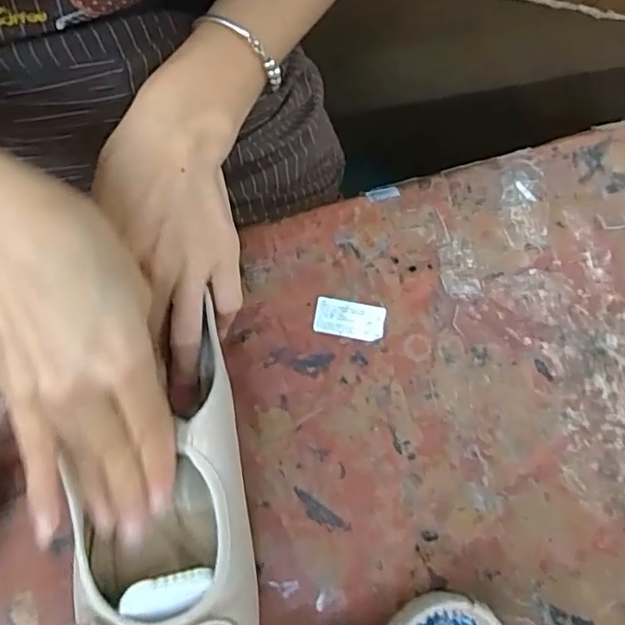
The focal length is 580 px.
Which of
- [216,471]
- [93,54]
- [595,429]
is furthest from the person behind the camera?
[595,429]

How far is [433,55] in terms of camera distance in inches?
28.06

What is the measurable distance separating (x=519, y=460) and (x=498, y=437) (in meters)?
0.016

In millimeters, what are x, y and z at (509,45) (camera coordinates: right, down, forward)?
(248, -338, 694)

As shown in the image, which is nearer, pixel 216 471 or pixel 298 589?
pixel 216 471

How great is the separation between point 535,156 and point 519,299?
9.5 cm

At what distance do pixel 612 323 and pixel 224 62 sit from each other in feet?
0.886

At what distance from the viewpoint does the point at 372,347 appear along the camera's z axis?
340 mm

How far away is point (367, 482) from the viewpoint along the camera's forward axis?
0.328 metres

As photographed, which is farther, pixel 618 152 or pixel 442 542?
pixel 618 152

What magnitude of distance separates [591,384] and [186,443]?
0.757 ft

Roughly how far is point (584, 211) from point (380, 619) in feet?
0.851

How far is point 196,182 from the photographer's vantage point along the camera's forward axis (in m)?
0.289

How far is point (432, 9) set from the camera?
0.689m

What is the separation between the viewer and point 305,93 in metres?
0.444

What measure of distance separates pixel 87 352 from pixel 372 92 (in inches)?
24.24

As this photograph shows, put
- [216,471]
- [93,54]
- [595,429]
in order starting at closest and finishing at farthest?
[216,471], [93,54], [595,429]

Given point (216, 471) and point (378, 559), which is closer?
point (216, 471)

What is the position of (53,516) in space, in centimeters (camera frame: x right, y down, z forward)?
(-10.9, 8.3, 25.2)

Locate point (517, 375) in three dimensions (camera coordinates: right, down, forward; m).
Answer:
(0.117, 0.034, 0.344)

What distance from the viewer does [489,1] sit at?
0.678 meters

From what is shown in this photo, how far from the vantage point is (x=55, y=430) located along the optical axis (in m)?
0.254

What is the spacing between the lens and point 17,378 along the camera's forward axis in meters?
0.230
